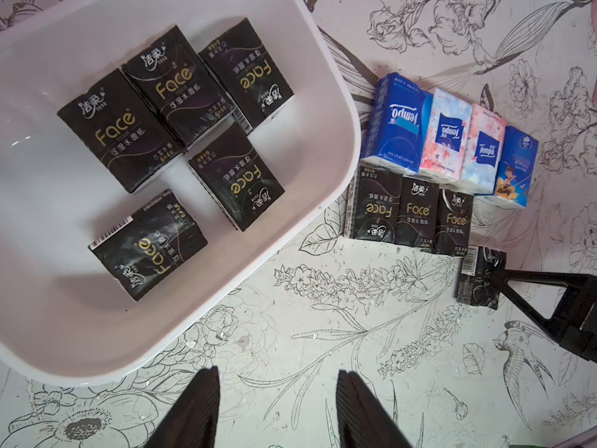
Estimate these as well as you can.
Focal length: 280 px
Which way the shallow white plastic storage box seen at (6, 196) moves to reach the black packet seen at (110, 118), left or right in the image: right.
Toward the shallow white plastic storage box seen at (6, 196), the black packet seen at (110, 118) must move in the image in this vertical direction: down.
